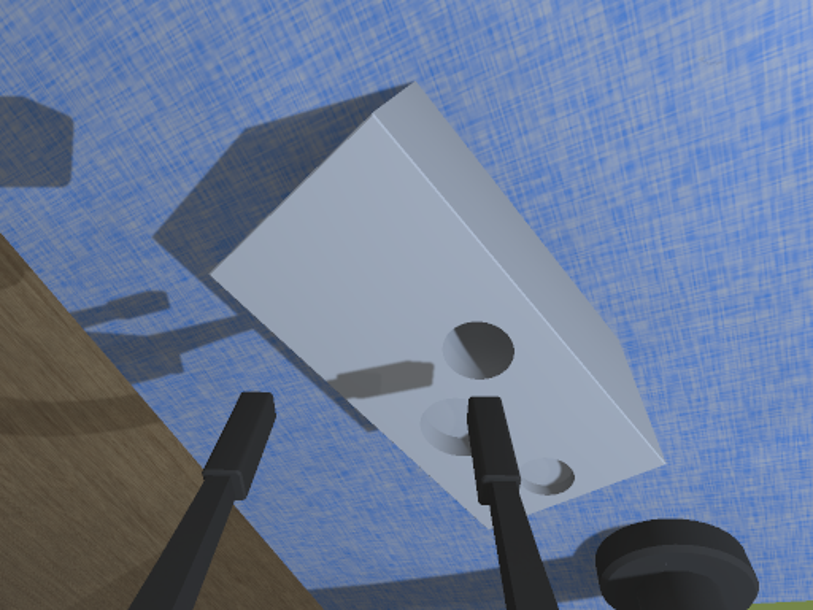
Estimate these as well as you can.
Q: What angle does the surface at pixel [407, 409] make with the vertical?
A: roughly 90 deg
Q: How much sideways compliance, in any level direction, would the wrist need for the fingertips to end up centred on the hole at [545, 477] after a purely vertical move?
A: roughly 8 centimeters
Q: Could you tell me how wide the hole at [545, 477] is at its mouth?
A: roughly 2 centimeters
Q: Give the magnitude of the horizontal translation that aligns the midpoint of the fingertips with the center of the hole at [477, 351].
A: roughly 3 centimeters
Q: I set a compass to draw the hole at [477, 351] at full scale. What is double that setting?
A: roughly 2 centimeters
